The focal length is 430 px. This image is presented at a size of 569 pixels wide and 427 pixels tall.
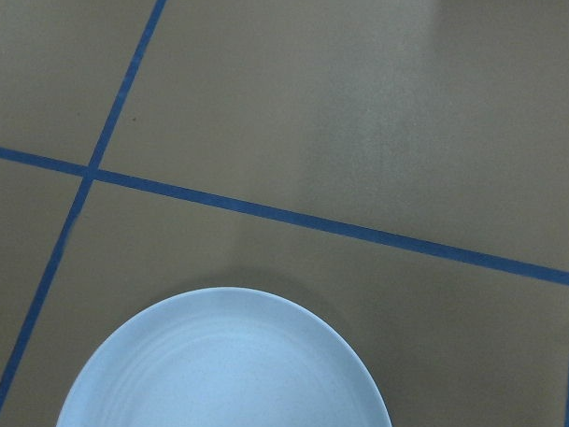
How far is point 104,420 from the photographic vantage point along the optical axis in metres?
0.31

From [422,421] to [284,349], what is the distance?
0.11m

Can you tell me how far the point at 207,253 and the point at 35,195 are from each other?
0.539 feet

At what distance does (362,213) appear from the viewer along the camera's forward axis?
34.7 cm

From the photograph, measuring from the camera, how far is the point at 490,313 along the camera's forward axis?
0.32 metres

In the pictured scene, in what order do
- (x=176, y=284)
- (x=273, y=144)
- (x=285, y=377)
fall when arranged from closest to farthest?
(x=285, y=377) < (x=176, y=284) < (x=273, y=144)

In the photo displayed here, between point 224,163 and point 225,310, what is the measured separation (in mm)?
126

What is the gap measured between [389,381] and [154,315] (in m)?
0.18

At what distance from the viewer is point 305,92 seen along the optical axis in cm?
38.2

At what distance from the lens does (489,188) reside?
344 mm

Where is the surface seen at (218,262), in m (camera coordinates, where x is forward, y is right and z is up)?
(0.347, -0.053, -0.039)

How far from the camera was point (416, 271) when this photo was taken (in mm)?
331

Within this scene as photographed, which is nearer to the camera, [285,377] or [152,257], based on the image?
[285,377]

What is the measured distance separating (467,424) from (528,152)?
21.4 centimetres

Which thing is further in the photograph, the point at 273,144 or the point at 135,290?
the point at 273,144

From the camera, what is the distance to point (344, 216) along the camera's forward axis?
1.142 feet

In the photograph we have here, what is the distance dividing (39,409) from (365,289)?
264mm

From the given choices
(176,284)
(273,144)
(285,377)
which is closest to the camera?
(285,377)

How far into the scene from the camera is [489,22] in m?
0.39

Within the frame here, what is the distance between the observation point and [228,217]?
0.36 meters

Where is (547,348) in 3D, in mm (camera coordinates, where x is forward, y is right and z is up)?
(308, 189, -97)

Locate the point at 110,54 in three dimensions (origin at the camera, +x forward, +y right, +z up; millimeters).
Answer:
(412, -166, 151)

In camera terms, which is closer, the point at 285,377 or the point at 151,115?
the point at 285,377
